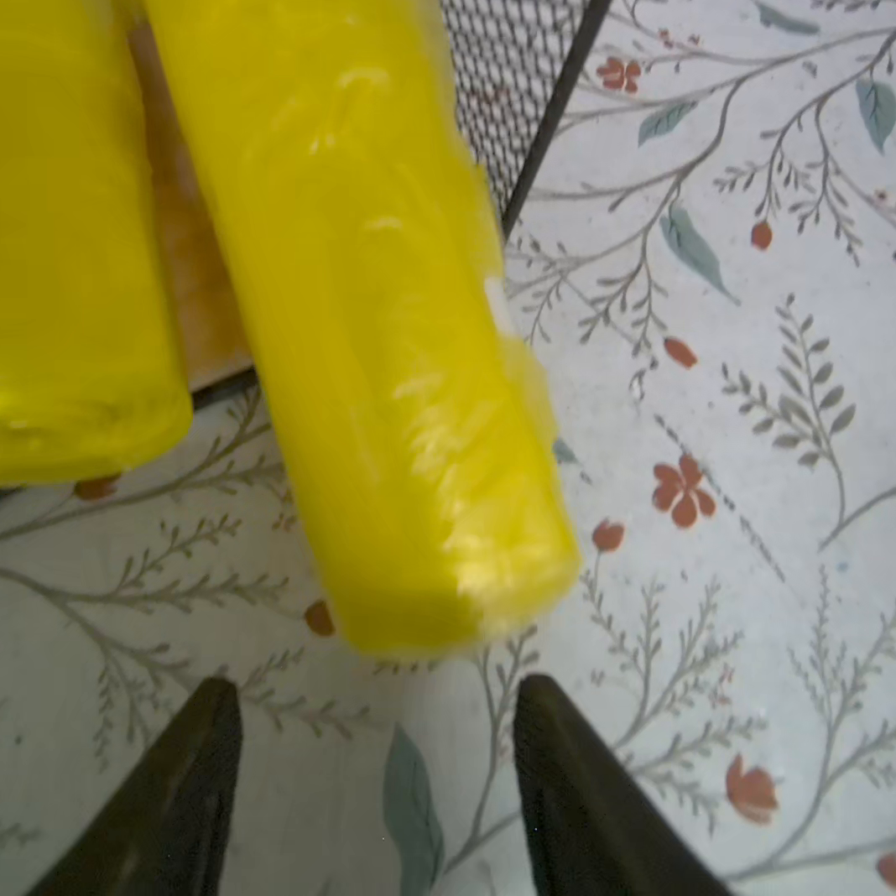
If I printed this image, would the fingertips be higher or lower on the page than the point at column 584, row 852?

higher

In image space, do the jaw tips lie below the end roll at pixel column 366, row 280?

yes

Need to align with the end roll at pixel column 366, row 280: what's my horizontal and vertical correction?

left 4 millimeters; up 63 millimeters

